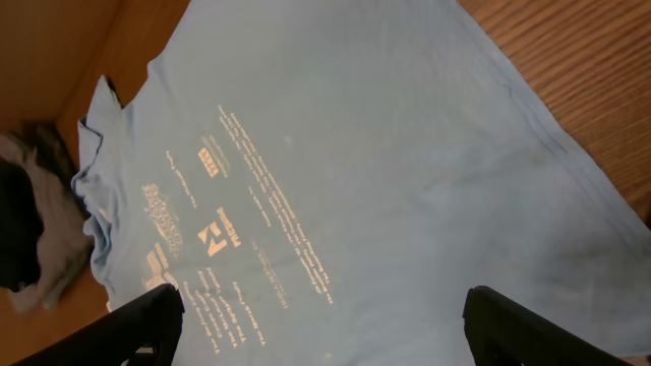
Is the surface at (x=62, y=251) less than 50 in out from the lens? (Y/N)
Y
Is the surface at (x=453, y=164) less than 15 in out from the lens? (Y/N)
Y
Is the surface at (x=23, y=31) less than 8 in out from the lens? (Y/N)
N
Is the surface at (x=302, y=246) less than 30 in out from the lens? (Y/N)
Y
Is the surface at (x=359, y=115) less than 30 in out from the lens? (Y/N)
Y
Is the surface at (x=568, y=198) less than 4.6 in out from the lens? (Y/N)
N
